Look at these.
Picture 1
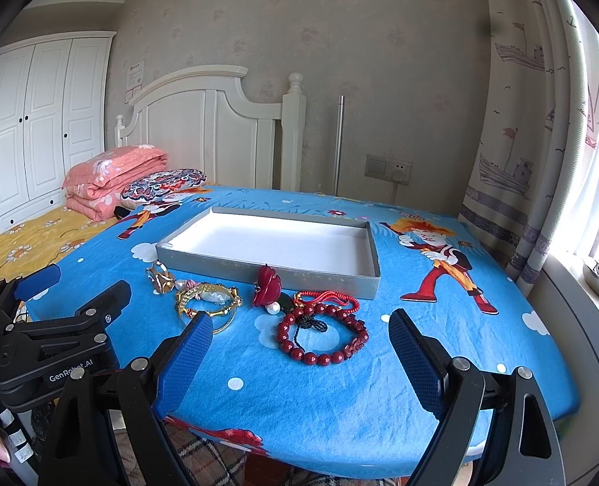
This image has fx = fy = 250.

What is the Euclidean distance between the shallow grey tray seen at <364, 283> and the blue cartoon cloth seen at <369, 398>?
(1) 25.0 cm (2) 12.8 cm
2

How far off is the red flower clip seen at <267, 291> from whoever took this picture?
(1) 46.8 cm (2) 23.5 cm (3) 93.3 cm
2

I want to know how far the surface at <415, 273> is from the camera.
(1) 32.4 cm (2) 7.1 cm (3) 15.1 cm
1

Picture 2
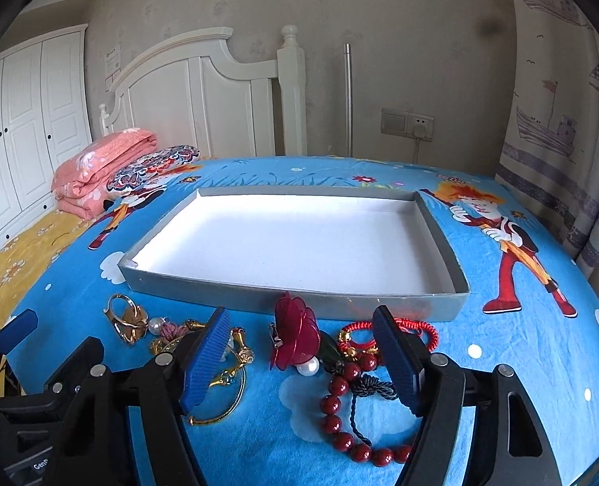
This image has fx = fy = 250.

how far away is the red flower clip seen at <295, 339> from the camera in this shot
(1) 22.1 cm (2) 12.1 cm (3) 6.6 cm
2

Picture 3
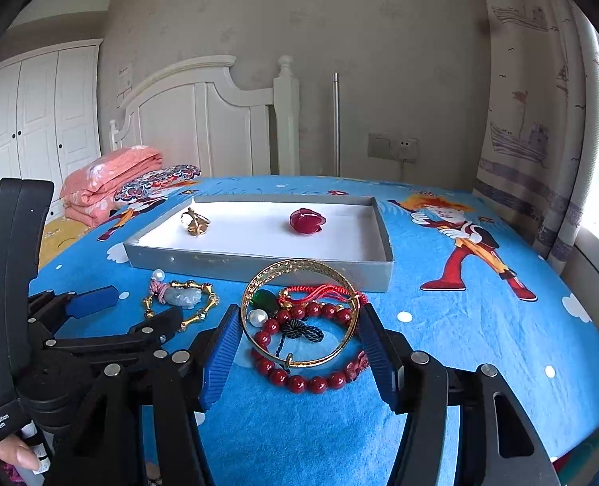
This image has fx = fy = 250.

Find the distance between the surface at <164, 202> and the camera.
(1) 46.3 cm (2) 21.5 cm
1

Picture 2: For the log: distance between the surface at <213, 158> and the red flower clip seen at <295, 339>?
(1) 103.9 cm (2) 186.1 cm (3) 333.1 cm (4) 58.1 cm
1

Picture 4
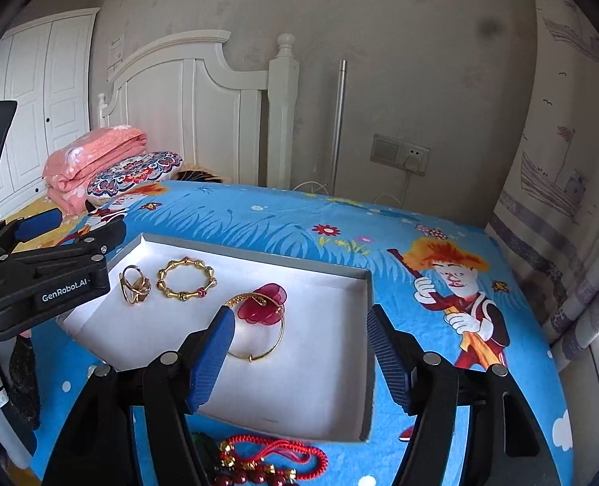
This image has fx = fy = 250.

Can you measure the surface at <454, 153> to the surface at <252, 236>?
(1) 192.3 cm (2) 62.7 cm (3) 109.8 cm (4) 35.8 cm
2

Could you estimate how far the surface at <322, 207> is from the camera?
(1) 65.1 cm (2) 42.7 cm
2

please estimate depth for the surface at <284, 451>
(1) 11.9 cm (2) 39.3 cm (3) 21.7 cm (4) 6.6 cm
1

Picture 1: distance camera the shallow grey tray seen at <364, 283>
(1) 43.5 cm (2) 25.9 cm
2

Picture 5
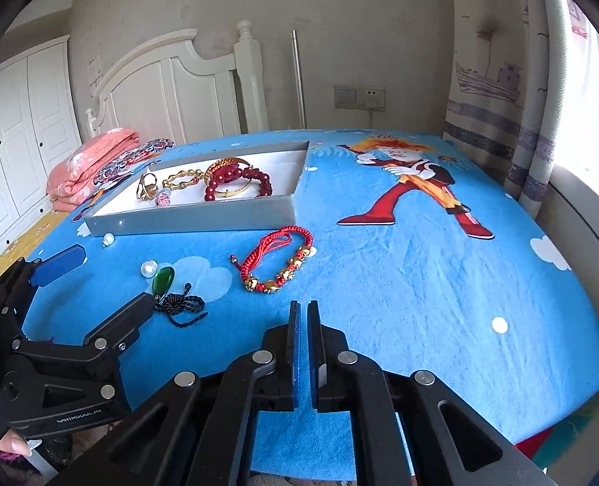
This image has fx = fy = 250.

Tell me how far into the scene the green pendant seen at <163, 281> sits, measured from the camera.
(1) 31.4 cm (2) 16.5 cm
2

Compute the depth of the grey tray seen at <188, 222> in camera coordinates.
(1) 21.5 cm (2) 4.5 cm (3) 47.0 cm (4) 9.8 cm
1

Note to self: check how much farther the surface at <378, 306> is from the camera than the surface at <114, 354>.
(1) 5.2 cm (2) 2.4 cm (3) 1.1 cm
1

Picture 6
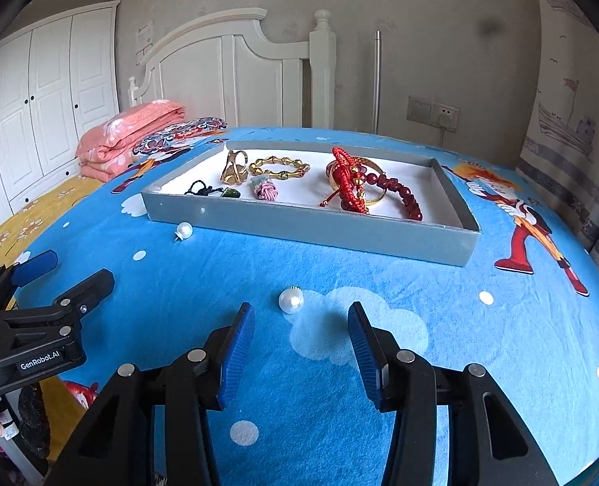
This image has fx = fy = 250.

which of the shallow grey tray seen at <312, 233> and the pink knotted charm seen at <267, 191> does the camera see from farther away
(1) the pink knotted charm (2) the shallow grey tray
1

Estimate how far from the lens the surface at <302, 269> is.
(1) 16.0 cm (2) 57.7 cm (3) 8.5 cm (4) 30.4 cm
1

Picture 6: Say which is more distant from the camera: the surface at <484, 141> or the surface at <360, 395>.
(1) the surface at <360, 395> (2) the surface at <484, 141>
2

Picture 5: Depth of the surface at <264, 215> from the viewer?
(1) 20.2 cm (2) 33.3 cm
1

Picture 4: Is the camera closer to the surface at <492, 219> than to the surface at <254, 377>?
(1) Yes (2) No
2

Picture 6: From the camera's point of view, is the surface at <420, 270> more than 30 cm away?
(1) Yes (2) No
2

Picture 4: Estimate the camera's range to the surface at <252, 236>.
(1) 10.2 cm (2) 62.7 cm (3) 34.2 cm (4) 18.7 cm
3

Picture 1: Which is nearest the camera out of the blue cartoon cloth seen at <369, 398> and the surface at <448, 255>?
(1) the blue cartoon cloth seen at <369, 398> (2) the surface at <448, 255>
1

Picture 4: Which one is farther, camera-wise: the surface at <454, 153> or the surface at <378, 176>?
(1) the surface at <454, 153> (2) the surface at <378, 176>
2

